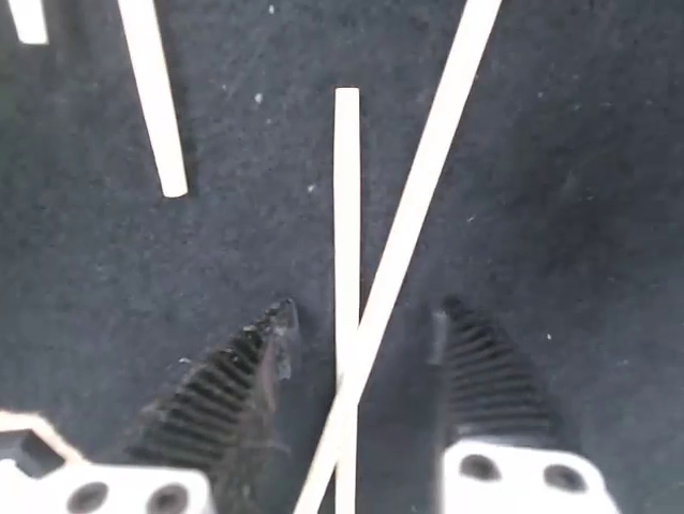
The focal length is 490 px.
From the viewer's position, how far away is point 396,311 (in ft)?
0.397

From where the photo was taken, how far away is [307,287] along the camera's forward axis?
11.5 centimetres

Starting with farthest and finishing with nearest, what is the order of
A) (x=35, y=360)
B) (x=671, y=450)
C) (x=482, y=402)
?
(x=671, y=450) → (x=35, y=360) → (x=482, y=402)

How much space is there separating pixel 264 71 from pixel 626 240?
0.316 feet

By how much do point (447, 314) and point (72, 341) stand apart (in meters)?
0.088

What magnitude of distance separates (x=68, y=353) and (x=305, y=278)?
0.057 meters

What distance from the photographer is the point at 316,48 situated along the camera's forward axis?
0.096 m

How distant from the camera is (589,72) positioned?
106 millimetres

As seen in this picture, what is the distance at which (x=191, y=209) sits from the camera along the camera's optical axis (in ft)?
0.343

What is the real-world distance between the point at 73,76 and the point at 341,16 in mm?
53

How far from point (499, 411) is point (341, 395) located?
49 mm

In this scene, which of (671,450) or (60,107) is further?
(671,450)

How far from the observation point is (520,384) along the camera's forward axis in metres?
0.094

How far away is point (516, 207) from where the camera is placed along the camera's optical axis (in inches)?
4.55

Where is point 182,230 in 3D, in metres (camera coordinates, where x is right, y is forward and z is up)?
(-0.035, 0.106, 0.006)

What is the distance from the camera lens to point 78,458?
4.86 inches

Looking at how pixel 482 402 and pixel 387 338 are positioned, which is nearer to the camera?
pixel 482 402

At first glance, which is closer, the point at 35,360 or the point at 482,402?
the point at 482,402

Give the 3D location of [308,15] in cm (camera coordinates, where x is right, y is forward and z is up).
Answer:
(-0.7, 9.4, 4.7)

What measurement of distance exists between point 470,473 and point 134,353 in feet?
0.261

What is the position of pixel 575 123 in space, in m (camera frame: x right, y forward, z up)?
(0.052, 0.110, 0.030)

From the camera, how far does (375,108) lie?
102 millimetres

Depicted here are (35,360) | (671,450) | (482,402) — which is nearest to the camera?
(482,402)
